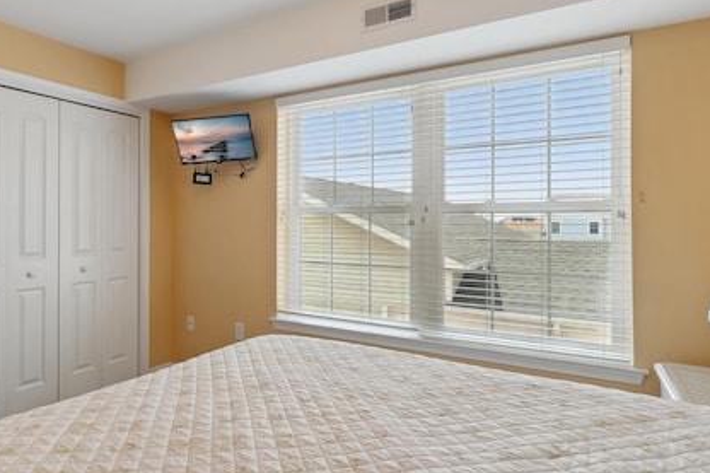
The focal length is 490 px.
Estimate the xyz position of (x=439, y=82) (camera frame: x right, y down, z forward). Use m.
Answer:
(0.47, -0.89, 2.81)

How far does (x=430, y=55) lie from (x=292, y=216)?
1.40 metres

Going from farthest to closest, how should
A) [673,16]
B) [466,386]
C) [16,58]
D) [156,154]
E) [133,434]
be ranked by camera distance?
[156,154] → [16,58] → [673,16] → [466,386] → [133,434]

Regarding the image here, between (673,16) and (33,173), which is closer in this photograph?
(673,16)

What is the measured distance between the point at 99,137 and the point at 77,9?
0.97 meters

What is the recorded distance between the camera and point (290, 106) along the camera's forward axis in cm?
325

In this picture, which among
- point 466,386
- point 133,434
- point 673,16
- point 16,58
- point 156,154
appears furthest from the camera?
point 156,154

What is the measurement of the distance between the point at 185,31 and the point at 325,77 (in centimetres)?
90

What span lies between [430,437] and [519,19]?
175 centimetres

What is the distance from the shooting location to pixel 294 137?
3.31 metres

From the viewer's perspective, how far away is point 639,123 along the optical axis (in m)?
2.34

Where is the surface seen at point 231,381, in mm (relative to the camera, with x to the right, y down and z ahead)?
(-407, 466, 1566)

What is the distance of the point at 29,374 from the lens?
2.83 m

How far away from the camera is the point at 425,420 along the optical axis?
1.34m

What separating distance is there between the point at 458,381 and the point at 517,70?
1721 mm

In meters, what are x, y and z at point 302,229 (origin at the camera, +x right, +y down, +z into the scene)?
(-0.37, -0.05, 3.34)

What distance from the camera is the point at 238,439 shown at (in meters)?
1.16

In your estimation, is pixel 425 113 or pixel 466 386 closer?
pixel 466 386

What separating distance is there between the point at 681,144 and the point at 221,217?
2748 millimetres

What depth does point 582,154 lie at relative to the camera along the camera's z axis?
250cm

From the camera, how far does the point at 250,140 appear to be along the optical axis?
328 cm

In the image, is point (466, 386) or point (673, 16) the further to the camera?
point (673, 16)

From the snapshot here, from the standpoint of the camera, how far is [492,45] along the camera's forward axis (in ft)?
8.02
